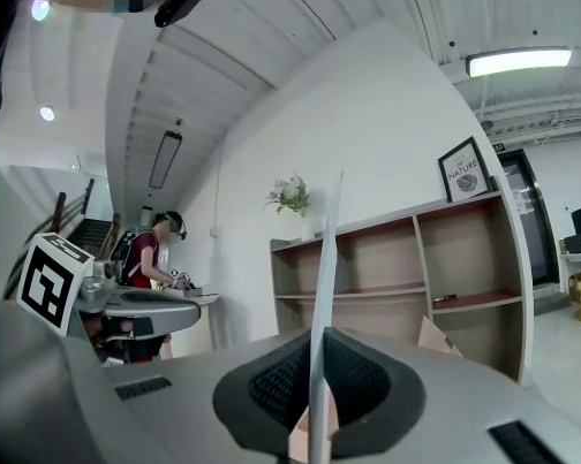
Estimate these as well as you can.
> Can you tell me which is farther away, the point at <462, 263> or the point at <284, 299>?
The point at <284, 299>.
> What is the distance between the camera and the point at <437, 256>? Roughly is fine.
46 cm.
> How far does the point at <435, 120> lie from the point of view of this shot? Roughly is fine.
50 cm.
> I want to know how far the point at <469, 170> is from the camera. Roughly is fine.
36 cm.
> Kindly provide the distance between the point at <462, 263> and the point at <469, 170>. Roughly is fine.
31 cm.
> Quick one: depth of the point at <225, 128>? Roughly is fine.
207 cm.
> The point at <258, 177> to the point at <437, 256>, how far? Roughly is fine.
123 cm.
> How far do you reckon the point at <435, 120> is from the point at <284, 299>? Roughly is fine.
107 cm.
